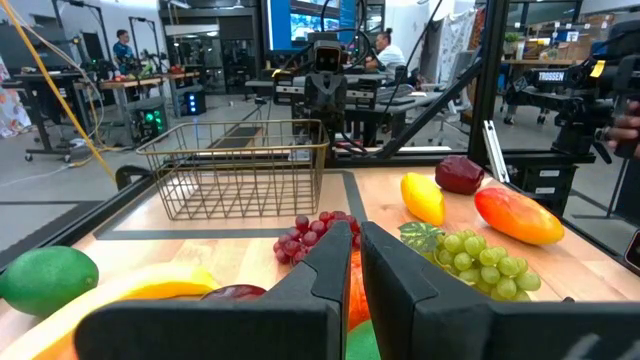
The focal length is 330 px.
Question: Which direction, as seen by the camera, would carry the yellow mango at [423, 196] toward the dark red fruit at [301, 219] rather than away from it: right or left?
a) left
b) right
Answer: a)

Question: When the dark red fruit at [301, 219] is pulled away from the yellow mango at [423, 196], which side of the dark red fruit at [301, 219] goes last, right or left?
a) right
b) left
Answer: a)

